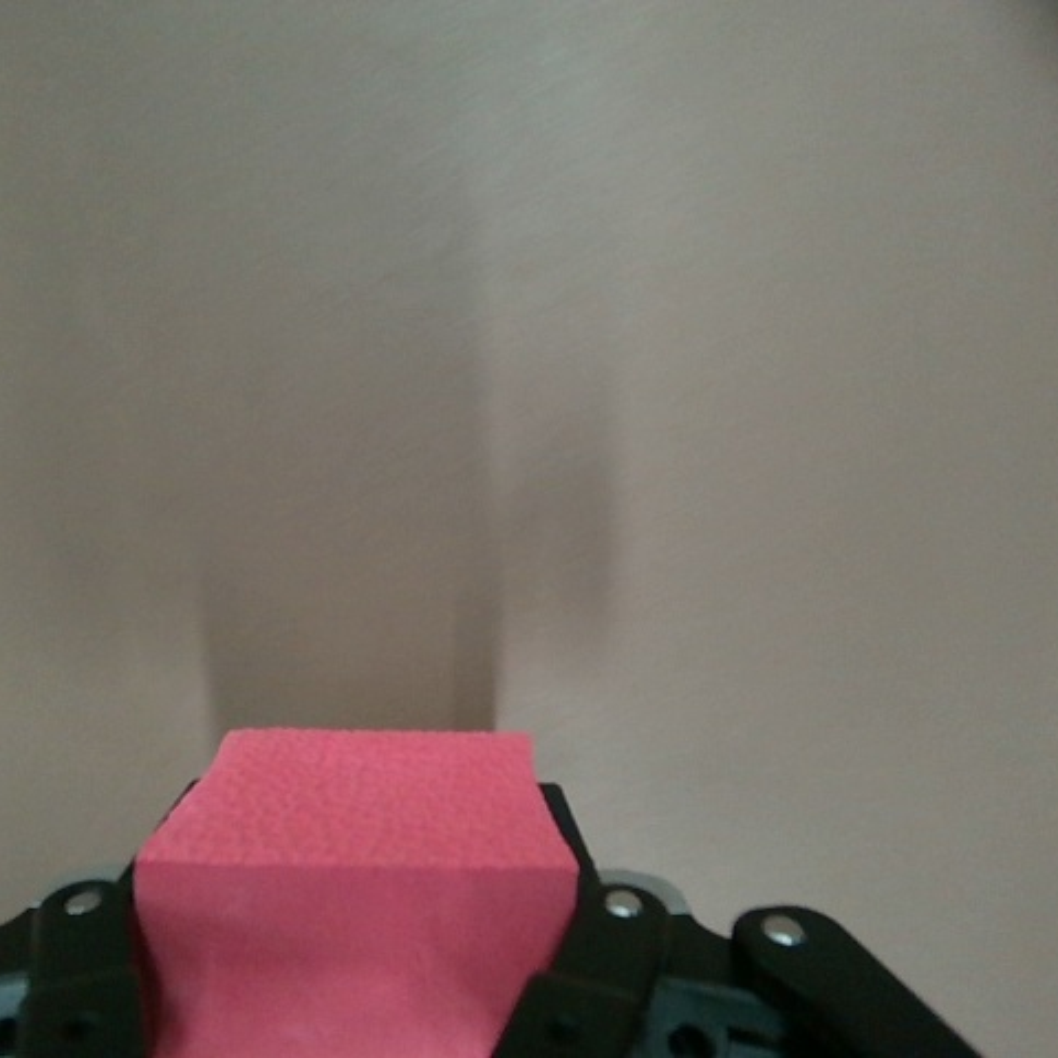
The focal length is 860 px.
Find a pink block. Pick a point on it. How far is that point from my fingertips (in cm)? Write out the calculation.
Where the fingertips would meet: pixel (374, 861), depth ≈ 16.4 cm
Pink block: pixel (355, 893), depth ≈ 11.1 cm
Ahead = object depth − fingertip depth = 11.1 − 16.4 = -5.3 cm
Right of the fingertips ≈ 0.1 cm
Down from the fingertips ≈ -1.6 cm
Straight-line distance = √(ahead² + right² + down²) = √((-5.3)² + 0.1² + (-1.6)²) = 5.5 cm
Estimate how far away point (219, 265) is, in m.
0.198
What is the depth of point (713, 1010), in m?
0.103
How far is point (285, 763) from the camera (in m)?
0.139
